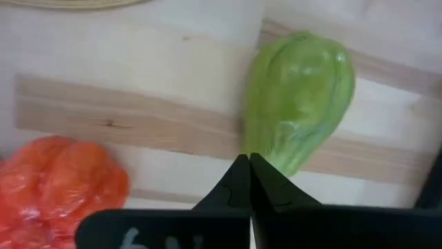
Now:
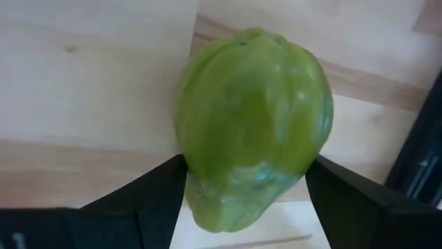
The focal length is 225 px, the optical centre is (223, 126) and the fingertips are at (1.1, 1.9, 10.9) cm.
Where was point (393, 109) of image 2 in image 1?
[430, 99]
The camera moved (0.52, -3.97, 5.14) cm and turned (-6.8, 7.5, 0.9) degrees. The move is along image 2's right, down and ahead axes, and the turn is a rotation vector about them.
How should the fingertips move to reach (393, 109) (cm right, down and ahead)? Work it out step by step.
Match in image 1: (430, 99)
Lens distortion: small
Without the rotation = (430, 99) rotated by (6.8, -7.5, -0.9) degrees = (384, 73)
Shift in y = 73 - 109 = -36 px
Pixels from centre = 73 - 126 = -53 px
Depth = (focal length × move down - pixels from centre × move ahead) / shift = (225 × (-3.97) - (-53) × 5.14) / (-36) = (-893.25 - (-272.42)) / (-36) = -620.83 / (-36) = 17.2 cm
Right of the camera = (x - centre x) × depth / focal length = (393 - 223) × 17.2 / 225 = 13.0 cm
Down from the camera = (y - centre y) × depth / focal length = (109 - 126) × 17.2 / 225 = -1.3 cm
From the fingertips = (right, down, depth) - fingertips = (13.0, -1.3, 17.2) - (1.1, 1.9, 10.9) = (11.9, -3.2, 6.3) cm
Is that point where the fingertips would close? no
